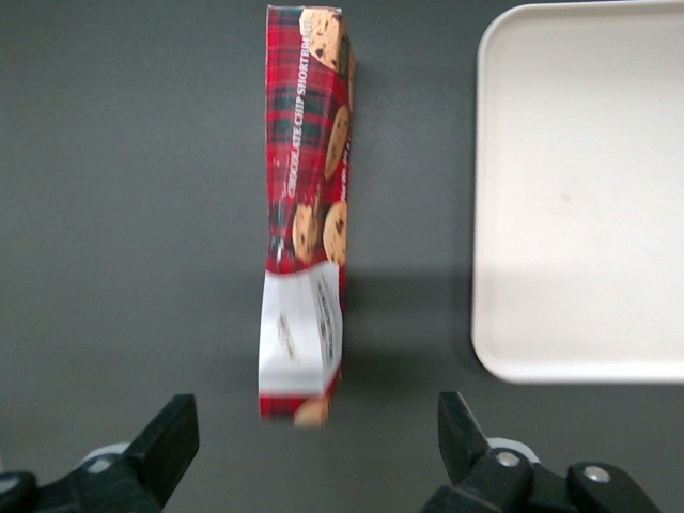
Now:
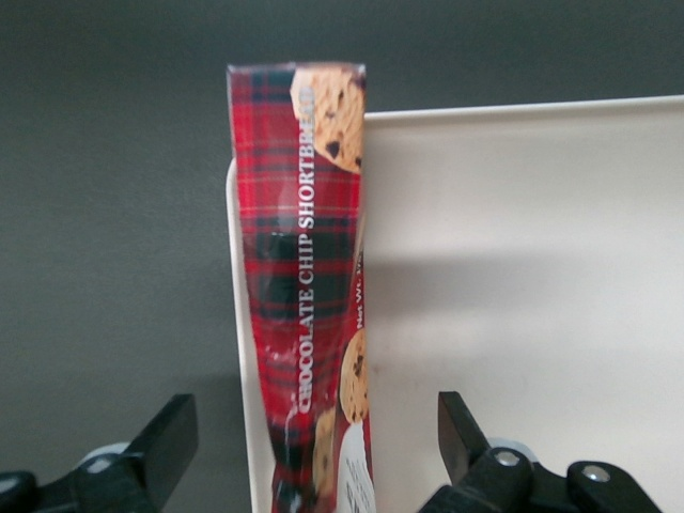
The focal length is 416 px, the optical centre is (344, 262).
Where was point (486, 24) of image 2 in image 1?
out of view
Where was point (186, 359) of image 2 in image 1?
[422, 185]
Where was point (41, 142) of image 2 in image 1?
hidden
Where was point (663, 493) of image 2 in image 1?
out of view
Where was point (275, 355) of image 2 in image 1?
moved
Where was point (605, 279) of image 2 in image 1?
out of view
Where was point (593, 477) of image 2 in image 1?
on the gripper
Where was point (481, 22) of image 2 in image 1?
out of view
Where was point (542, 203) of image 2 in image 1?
out of view
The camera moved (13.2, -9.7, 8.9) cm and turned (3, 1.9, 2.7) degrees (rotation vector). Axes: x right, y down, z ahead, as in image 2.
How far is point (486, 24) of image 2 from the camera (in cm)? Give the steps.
In image 1: out of view, so can't triangulate
Depth ≈ 21.4 cm
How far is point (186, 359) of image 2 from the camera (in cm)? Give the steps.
In image 1: (422, 185)
Lens distortion: small
Without the rotation = (422, 185) rotated by (-3, -1.9, -2.7) degrees = (404, 204)
Disparity in x = 404 - 186 = 218 px
Pixels from centre = 404 - 344 = 60 px
Depth = (focal length × move right - pixels from centre × move ahead) / disparity = (416 × 13.2 - 60 × 8.9) / 218 = (5491.2 - 534) / 218 = 4957.2 / 218 = 22.7 cm
